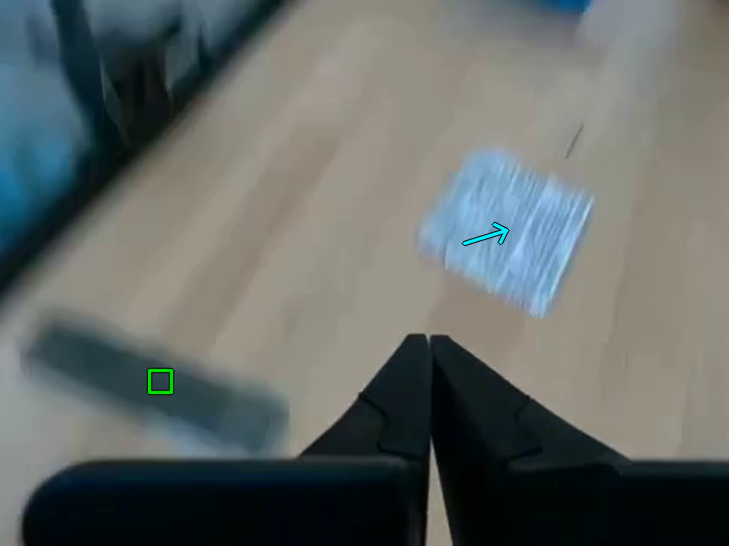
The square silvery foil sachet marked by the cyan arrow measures 8.6 centimetres across.
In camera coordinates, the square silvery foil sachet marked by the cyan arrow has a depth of 29.8 centimetres.
